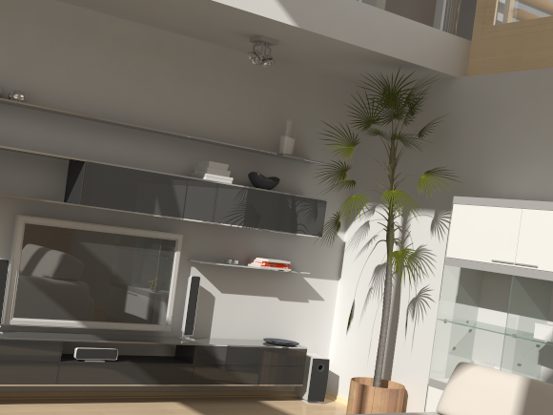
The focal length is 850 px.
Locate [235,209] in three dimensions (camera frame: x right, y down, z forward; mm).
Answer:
(-301, 16, 6325)

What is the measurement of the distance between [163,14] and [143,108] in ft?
2.44

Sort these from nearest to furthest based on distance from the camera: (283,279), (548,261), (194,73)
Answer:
(548,261) < (194,73) < (283,279)

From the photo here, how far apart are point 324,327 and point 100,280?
2.13m

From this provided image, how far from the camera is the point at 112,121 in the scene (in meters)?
5.86

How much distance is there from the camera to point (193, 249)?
21.3 ft

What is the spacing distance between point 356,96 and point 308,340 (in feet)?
6.96

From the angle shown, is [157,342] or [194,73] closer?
[157,342]

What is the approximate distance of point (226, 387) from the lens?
22.0 feet

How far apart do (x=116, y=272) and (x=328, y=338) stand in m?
2.10

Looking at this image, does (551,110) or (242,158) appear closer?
(551,110)

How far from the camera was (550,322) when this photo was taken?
5.43m

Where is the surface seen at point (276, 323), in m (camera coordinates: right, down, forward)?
(0.00, 0.96, 6.95)

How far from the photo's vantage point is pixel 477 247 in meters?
5.51

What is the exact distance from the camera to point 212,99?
21.4 ft

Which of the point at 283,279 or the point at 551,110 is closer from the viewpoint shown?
the point at 551,110

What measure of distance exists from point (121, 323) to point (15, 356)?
2.78ft

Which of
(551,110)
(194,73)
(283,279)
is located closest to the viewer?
(551,110)

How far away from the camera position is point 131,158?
6164 millimetres

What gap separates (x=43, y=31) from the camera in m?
5.77

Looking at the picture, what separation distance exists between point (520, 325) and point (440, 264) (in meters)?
1.11

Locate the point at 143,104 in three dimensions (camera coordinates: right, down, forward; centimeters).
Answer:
(-96, -74, 620)

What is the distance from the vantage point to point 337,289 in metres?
7.28
